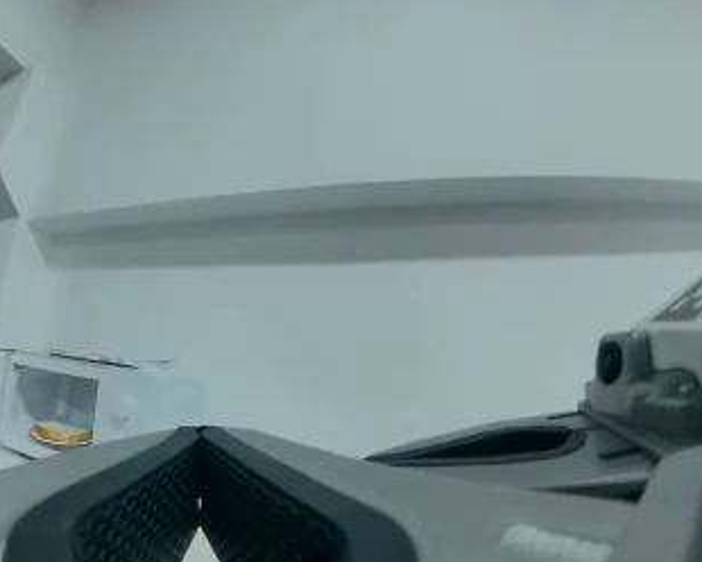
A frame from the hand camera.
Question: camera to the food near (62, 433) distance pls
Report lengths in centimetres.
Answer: About 53.2 cm.

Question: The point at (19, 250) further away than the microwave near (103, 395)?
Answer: Yes

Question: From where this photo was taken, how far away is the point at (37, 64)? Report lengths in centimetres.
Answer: It's about 80.4 cm away.

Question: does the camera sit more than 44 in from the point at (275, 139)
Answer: No

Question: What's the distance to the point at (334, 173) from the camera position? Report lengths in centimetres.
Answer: Looks like 86.3 cm.

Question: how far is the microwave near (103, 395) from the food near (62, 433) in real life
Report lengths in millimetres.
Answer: About 175 mm, straight-line.

